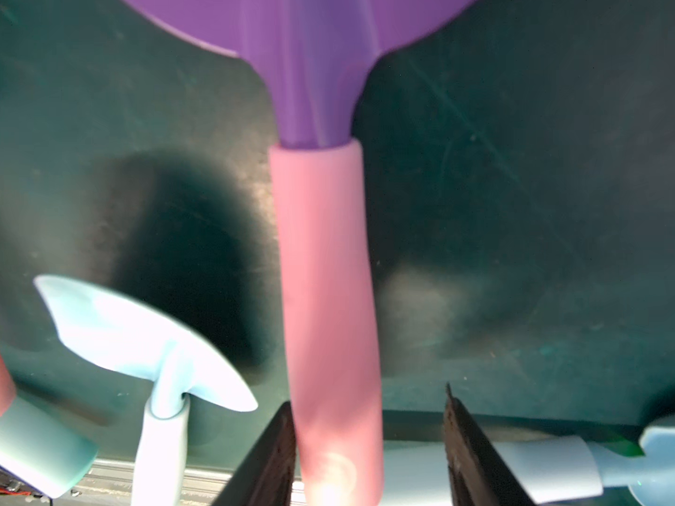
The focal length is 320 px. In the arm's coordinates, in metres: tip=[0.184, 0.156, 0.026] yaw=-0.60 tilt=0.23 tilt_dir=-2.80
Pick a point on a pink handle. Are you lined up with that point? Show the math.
Pink handle: at (356, 416)
Spot straight below the gripper: (365, 427)
Error right in the picture ~ -0.002 m
Error up in the picture ~ 0.021 m
Picture right, in the arm's axes = (cos(yaw), sin(yaw)) = (cos(-0.60), sin(-0.60)) = (0.825, -0.565)
Picture up, in the arm's axes = (-sin(yaw), cos(yaw)) = (0.565, 0.825)
Move = error right * picture right + error up * picture up = -0.002 * (0.825, -0.565) + 0.021 * (0.565, 0.825) = (0.010, 0.018) m
New position = tip + move = (0.184, 0.156) + (0.010, 0.018) = (0.194, 0.174) m
Distance to move = sqrt(0.010**2 + 0.018**2) = 0.021 m
Lined up (within 0.02 m)? 0.021 >= 0.02, so no
